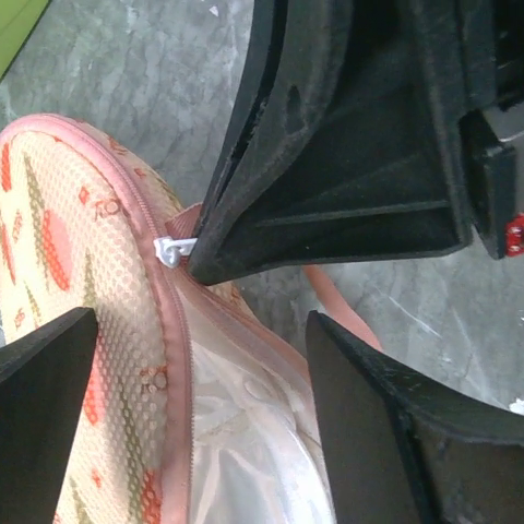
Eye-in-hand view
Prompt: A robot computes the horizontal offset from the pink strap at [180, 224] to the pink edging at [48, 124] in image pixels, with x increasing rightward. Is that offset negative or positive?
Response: Negative

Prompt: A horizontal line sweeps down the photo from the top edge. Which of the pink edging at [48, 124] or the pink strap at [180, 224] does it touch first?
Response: The pink edging

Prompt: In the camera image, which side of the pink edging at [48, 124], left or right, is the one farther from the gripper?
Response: Left

